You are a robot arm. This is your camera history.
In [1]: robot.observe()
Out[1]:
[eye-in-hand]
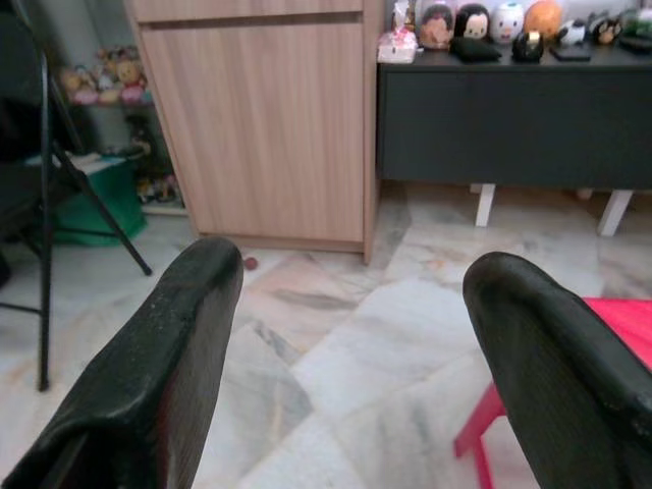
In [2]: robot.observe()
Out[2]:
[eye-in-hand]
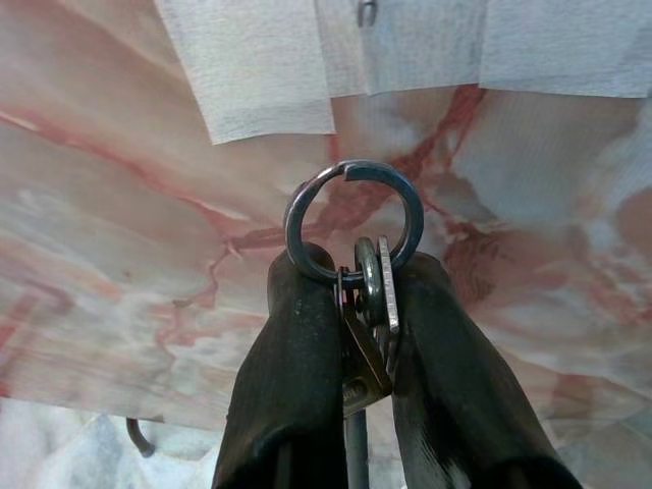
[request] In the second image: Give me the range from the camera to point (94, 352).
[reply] 0.339 metres
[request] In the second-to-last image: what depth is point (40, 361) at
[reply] 0.907 metres
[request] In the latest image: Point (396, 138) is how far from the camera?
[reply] 0.098 metres
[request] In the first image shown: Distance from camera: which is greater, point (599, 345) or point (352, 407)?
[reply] point (352, 407)
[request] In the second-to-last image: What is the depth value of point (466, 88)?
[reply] 1.031 metres
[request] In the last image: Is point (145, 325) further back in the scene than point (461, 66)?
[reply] yes
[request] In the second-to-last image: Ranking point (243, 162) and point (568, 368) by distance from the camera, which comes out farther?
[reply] point (243, 162)
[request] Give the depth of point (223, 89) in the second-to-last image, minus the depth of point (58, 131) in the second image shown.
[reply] 0.874 metres
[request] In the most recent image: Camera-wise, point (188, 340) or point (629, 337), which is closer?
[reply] point (629, 337)
